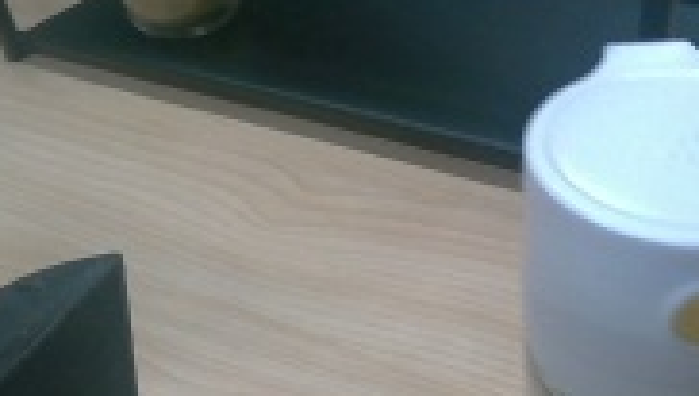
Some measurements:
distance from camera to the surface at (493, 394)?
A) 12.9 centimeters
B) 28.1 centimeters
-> B
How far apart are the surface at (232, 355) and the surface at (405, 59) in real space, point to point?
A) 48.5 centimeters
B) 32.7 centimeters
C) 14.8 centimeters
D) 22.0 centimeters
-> D
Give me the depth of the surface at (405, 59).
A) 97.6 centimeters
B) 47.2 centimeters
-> B
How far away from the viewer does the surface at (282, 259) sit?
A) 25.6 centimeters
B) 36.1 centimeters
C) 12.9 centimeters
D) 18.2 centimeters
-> B
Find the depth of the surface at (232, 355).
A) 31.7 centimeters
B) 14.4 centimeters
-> A
